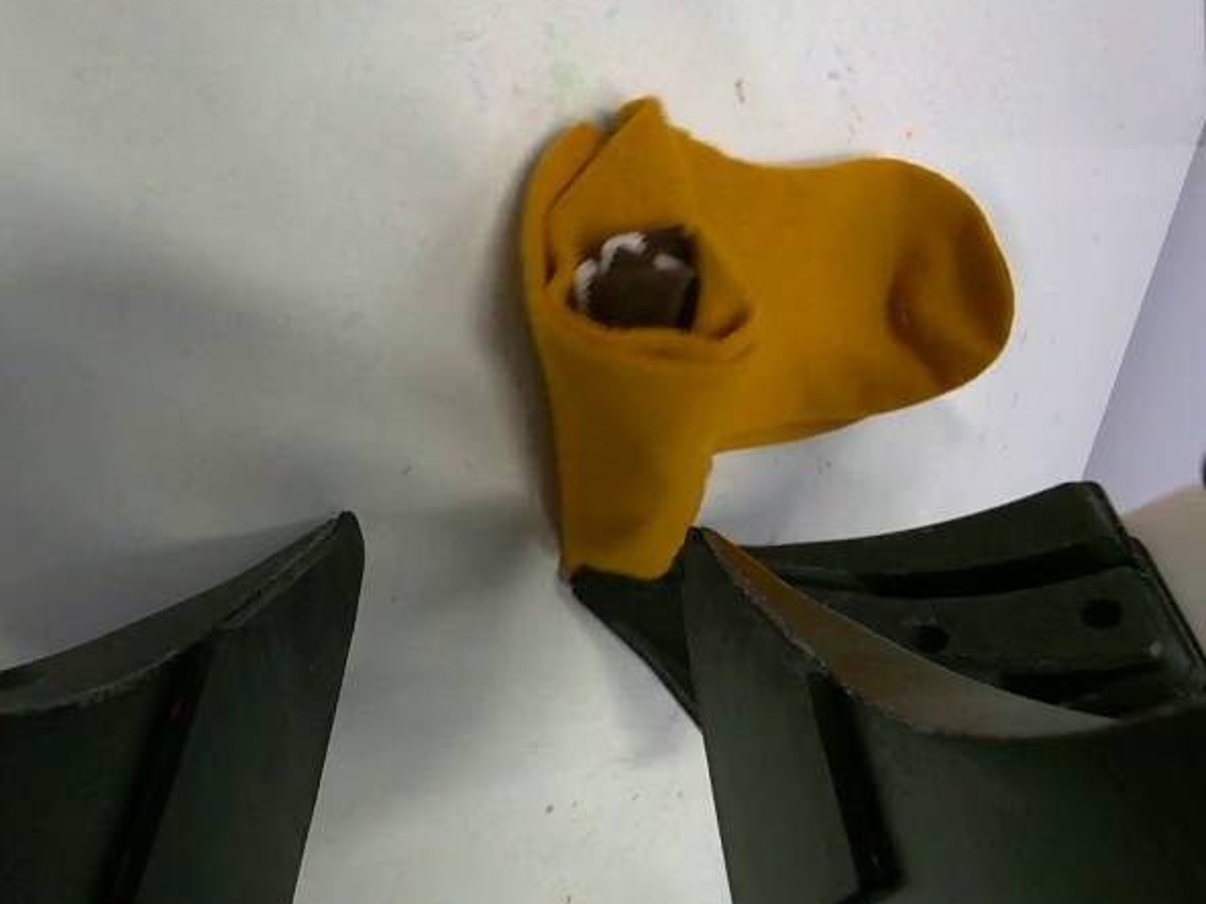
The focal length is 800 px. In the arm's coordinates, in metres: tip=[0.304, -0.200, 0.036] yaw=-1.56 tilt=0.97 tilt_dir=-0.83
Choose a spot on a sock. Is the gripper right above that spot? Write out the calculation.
Sock: pixel (854, 284)
Spot straight below the gripper: (433, 506)
Error right in the image: about 0.152 m
Error up in the image: about 0.037 m
Image right, in the arm's axes = (cos(yaw), sin(yaw)) = (cos(-1.56), sin(-1.56)) = (0.011, -1.000)
Image up, in the arm's axes = (-sin(yaw), cos(yaw)) = (1.000, 0.011)
Move = error right * image right + error up * image up = 0.152 * (0.011, -1.000) + 0.037 * (1.000, 0.011) = (0.039, -0.152) m
New position = tip + move = (0.304, -0.200) + (0.039, -0.152) = (0.343, -0.352) m
Length of the move = sqrt(0.039^2 + (-0.152)^2) = 0.157 m
Lined up (within 0.02 m)? 0.157 >= 0.02, so no
